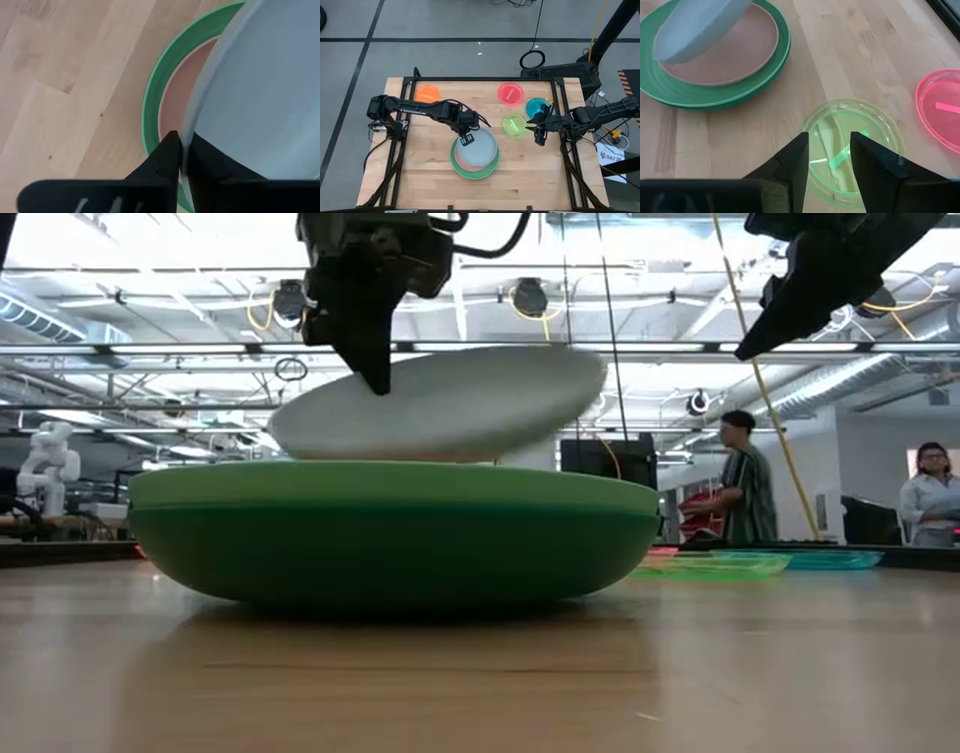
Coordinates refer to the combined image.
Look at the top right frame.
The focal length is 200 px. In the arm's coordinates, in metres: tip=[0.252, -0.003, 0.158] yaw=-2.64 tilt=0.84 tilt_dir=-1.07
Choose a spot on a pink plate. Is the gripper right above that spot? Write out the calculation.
Pink plate: pixel (740, 56)
Going straight down, the gripper lands at: (817, 179)
Gap right in the image ≈ -0.123 m
Gap up in the image ≈ 0.181 m
Image right, in the arm's axes = (cos(yaw), sin(yaw)) = (cos(-2.64), sin(-2.64)) = (-0.877, -0.481)
Image up, in the arm's axes = (-sin(yaw), cos(yaw)) = (0.481, -0.877)
Move = gap right * image right + gap up * image up = -0.123 * (-0.877, -0.481) + 0.181 * (0.481, -0.877) = (0.195, -0.100) m
Goal = tip + move = (0.252, -0.003) + (0.195, -0.100) = (0.447, -0.103) m
Length of the move = sqrt(0.195^2 + (-0.100)^2) = 0.219 m
Lined up (within 0.02 m)? 0.219 >= 0.02, so no
